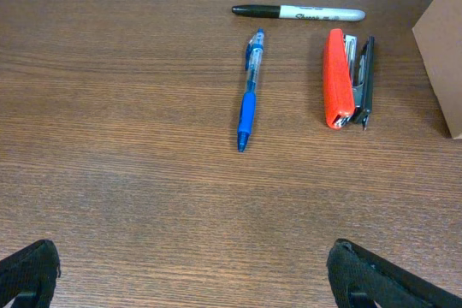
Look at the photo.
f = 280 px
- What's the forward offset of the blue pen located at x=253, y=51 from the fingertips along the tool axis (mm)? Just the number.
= 213
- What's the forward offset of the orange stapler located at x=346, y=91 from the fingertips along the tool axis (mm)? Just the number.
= 153
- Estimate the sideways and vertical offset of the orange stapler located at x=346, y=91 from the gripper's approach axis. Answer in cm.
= 12.2 right; 2.0 up
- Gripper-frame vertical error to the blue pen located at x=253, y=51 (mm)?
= 44 up
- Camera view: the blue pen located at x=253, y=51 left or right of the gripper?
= right
